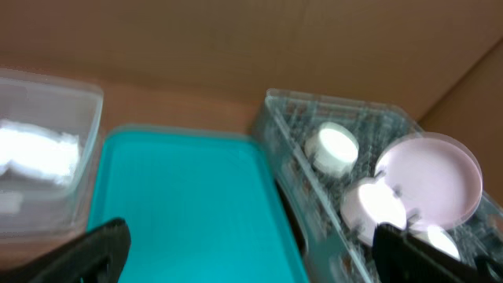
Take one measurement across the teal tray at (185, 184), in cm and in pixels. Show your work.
Real span ≈ 30.0 cm
Edge pixels: (92, 206), (280, 206)
Apparent span = 280 - 92 = 188 px
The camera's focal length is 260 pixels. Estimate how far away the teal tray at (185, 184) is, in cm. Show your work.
Depth = focal length * real span / apparent span = 260 * 30.0 / 188 = 41.5 cm
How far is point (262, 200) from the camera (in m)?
0.478
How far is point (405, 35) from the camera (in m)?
0.673
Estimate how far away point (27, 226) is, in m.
0.315
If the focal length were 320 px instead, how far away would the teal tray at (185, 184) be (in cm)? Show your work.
Depth = focal length * real span / apparent span = 320 * 30.0 / 188 = 51.1 cm
